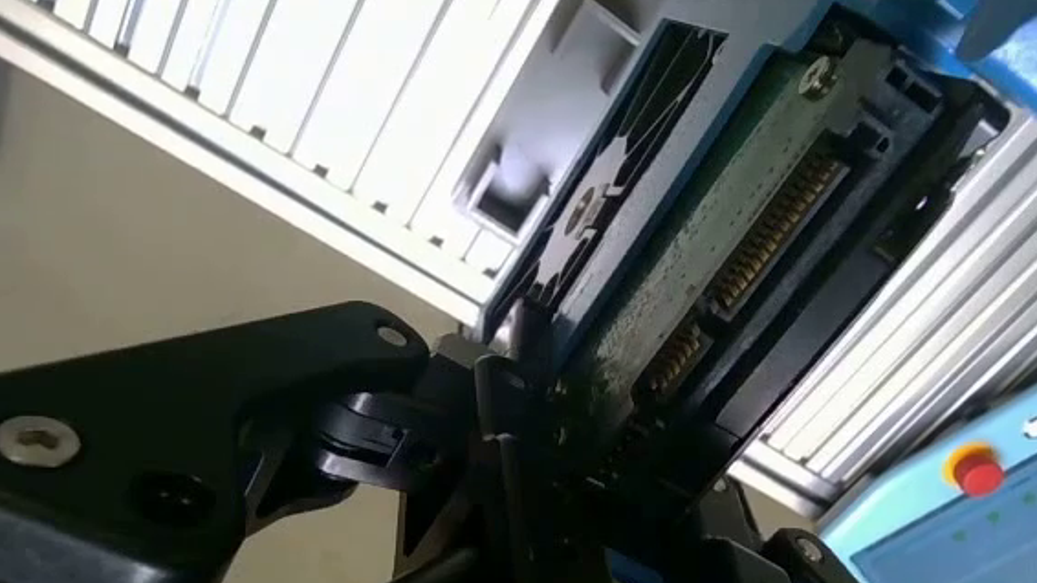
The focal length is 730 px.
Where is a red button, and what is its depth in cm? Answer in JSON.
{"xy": [979, 473], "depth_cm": 49.0}
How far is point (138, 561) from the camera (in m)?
0.06
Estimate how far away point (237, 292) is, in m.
1.37
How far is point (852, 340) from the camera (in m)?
0.50
